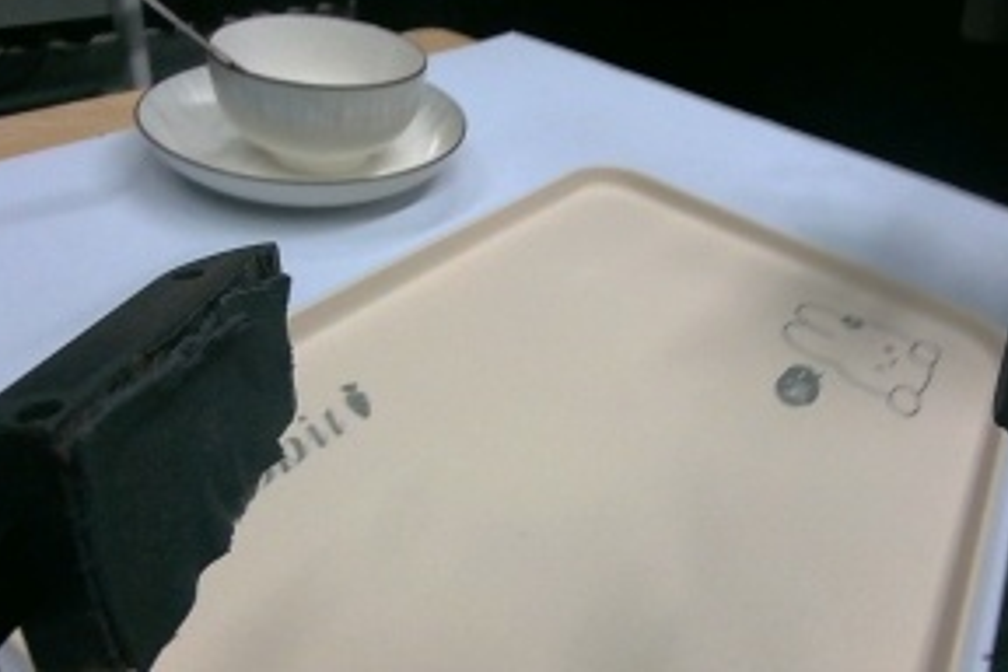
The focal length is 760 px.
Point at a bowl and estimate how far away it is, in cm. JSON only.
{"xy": [320, 89], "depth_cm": 37.3}
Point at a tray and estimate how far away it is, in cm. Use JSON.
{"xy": [642, 467], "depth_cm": 28.9}
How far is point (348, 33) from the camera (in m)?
0.462
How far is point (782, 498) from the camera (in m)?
0.287
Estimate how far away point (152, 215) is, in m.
0.384
